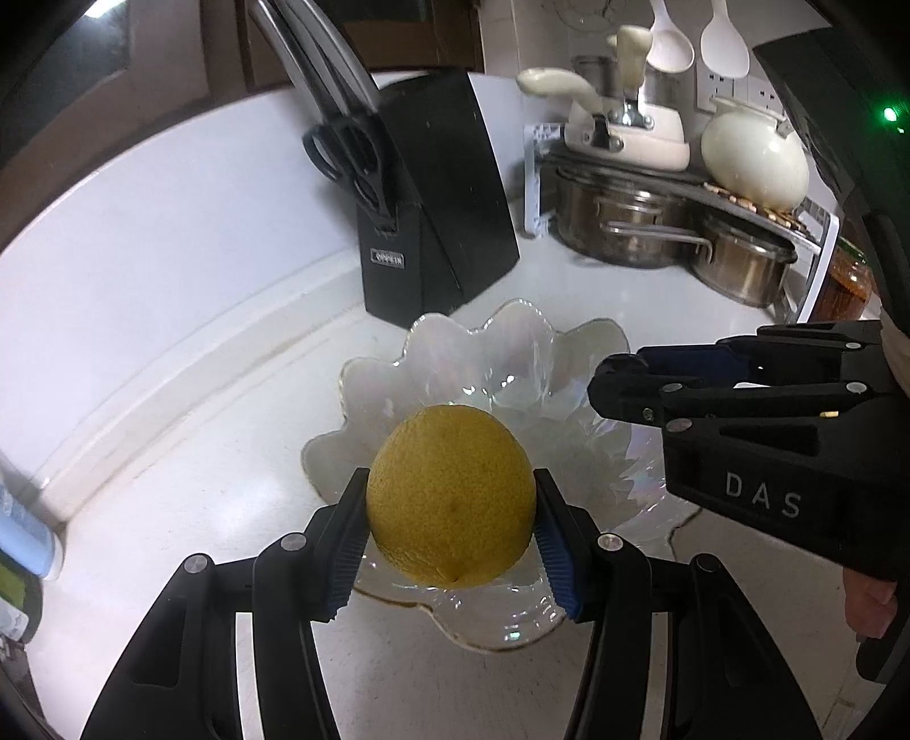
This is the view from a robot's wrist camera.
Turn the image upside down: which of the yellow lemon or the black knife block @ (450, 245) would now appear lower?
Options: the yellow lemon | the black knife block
the black knife block
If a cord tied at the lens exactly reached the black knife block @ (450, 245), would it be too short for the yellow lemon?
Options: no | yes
no
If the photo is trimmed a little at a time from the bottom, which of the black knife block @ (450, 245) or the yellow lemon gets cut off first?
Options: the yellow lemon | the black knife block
the yellow lemon
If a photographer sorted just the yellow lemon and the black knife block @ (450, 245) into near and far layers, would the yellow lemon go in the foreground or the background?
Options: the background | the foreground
the foreground
